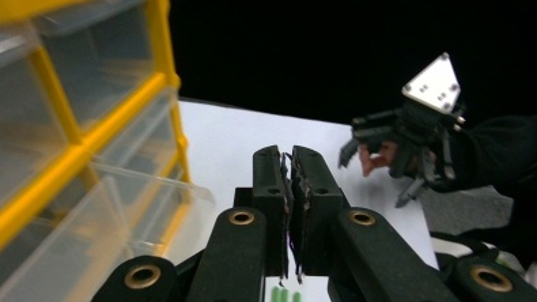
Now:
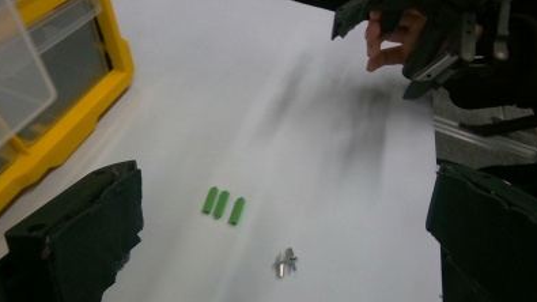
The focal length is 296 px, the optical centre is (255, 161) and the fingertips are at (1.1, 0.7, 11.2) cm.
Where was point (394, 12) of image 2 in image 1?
[376, 143]
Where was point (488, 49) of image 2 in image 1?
[442, 170]
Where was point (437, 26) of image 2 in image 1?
[405, 151]
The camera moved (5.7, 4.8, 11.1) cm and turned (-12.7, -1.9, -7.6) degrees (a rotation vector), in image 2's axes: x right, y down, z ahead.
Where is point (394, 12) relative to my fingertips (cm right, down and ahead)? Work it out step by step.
Same point in image 1: (376, 143)
Lens distortion: small
Without the rotation = (376, 143) rotated by (12.7, 1.9, 7.6) degrees = (398, 93)
Shift in y = 93 - 12 = 81 px
Pixels from centre = 93 - 161 = -68 px
Depth = (focal length * move down - pixels from centre * move ahead) / shift = (296 * 4.8 - (-68) * 11.1) / 81 = (1420.8 - (-754.8)) / 81 = 2175.6 / 81 = 26.9 cm
Right of the camera ≈ 12.9 cm
Down from the camera ≈ -13.7 cm
Offset = (right, down, depth) - fingertips = (12.9, -13.7, 26.9) - (1.1, 0.7, 11.2) = (11.8, -14.4, 15.7) cm
Would closing now pinch that exact spot? no
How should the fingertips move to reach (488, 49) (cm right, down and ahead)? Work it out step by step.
Same point in image 1: (442, 170)
Lens distortion: small
Without the rotation = (442, 170) rotated by (12.7, 1.9, 7.6) degrees = (459, 130)
Shift in y = 130 - 49 = 81 px
Pixels from centre = 130 - 161 = -31 px
Depth = (focal length * move down - pixels from centre * move ahead) / shift = (296 * 4.8 - (-31) * 11.1) / 81 = (1420.8 - (-344.1)) / 81 = 1764.9 / 81 = 21.8 cm
Right of the camera ≈ 17.5 cm
Down from the camera ≈ -8.3 cm
Offset = (right, down, depth) - fingertips = (17.5, -8.3, 21.8) - (1.1, 0.7, 11.2) = (16.4, -9.0, 10.6) cm
Would closing now pinch that exact spot? no
